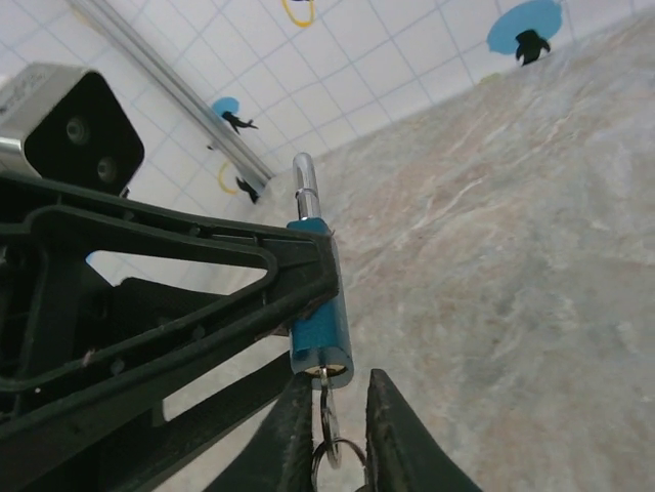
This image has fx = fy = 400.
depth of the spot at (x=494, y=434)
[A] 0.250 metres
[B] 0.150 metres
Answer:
A
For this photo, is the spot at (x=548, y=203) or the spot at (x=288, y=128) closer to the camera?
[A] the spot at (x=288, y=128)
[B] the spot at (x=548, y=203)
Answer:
B
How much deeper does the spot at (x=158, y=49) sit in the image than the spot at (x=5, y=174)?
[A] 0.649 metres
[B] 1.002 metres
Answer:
A
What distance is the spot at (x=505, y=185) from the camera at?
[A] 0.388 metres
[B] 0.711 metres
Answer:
A
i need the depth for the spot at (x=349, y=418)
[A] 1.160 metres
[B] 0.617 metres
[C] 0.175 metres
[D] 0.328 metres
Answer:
D
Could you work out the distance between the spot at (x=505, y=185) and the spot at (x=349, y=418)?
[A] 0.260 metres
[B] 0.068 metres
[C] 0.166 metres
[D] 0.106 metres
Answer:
A
